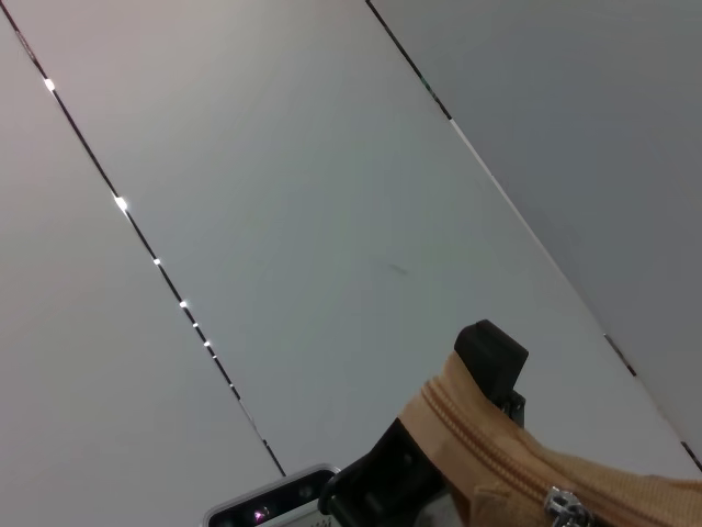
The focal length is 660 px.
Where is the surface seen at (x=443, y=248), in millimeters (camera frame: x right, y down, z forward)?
(102, -19, 793)

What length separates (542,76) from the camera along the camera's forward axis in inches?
25.92

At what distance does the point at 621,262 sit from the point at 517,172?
0.512ft

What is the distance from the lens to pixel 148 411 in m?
0.723

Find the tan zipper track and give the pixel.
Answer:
(494,450)

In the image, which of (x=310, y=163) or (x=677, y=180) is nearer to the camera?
(x=677, y=180)

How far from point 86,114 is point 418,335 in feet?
1.540

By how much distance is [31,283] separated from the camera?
2.435 ft

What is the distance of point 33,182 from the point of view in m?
0.767

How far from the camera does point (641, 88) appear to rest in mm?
566

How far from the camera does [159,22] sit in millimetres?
823

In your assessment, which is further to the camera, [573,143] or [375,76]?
[375,76]

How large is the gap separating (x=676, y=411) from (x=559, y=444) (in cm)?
13.3

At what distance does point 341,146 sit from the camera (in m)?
0.811

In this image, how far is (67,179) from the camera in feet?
2.530

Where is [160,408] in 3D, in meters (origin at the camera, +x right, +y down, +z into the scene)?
(-0.215, 0.156, 0.725)

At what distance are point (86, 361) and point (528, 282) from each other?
0.509m
